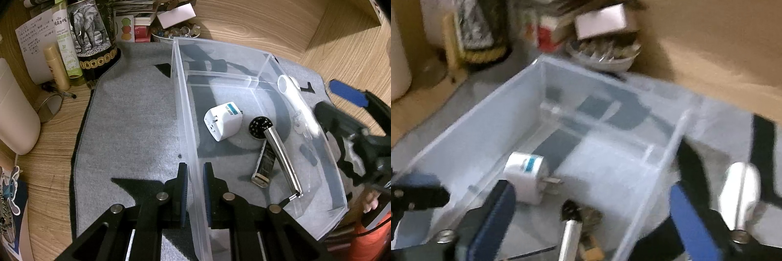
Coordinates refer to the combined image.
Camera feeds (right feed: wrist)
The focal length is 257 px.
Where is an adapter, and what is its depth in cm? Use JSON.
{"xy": [528, 178], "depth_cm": 19.7}
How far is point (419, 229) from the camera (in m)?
0.173
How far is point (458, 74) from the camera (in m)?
0.387
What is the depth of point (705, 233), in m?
0.074
